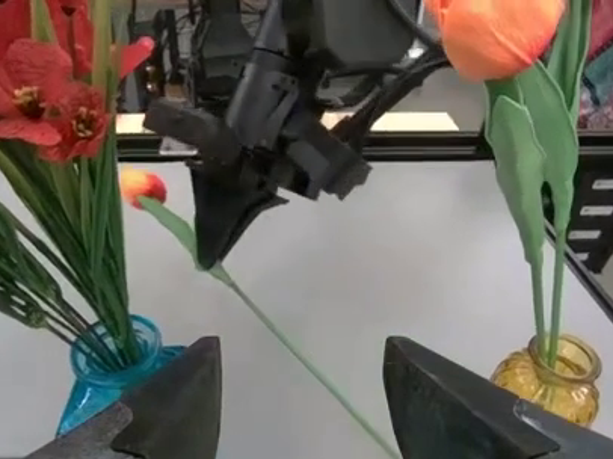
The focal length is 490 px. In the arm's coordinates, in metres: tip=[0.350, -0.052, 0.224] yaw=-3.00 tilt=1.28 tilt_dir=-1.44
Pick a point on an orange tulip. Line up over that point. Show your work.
Orange tulip: pixel (497, 30)
Going straight down, the gripper lands: below the picture
Gap right in the picture ~ 0.057 m
Gap up in the picture ~ 0.077 m
Picture right, in the arm's axes = (cos(yaw), sin(yaw)) = (cos(-3.00), sin(-3.00)) = (-0.990, -0.141)
Picture up, in the arm's axes = (-sin(yaw), cos(yaw)) = (0.141, -0.990)
Move = gap right * picture right + gap up * picture up = 0.057 * (-0.990, -0.141) + 0.077 * (0.141, -0.990) = (-0.046, -0.084) m
Goal = tip + move = (0.350, -0.052) + (-0.046, -0.084) = (0.304, -0.136) m
Distance to move = sqrt((-0.046)**2 + (-0.084)**2) = 0.096 m
Lined up already (within 0.02 m)? 0.096 >= 0.02, so no
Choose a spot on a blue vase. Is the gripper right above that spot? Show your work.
Blue vase: pixel (100, 385)
Going straight down, the gripper lands: below the picture
Gap right in the picture ~ -0.087 m
Gap up in the picture ~ 0.083 m
Picture right, in the arm's axes = (cos(yaw), sin(yaw)) = (cos(-3.00), sin(-3.00)) = (-0.990, -0.141)
Picture up, in the arm's axes = (-sin(yaw), cos(yaw)) = (0.141, -0.990)
Move = gap right * picture right + gap up * picture up = -0.087 * (-0.990, -0.141) + 0.083 * (0.141, -0.990) = (0.098, -0.070) m
Goal = tip + move = (0.350, -0.052) + (0.098, -0.070) = (0.448, -0.122) m
Distance to move = sqrt(0.098**2 + (-0.070)**2) = 0.120 m
Lined up (within 0.02 m)? 0.120 >= 0.02, so no
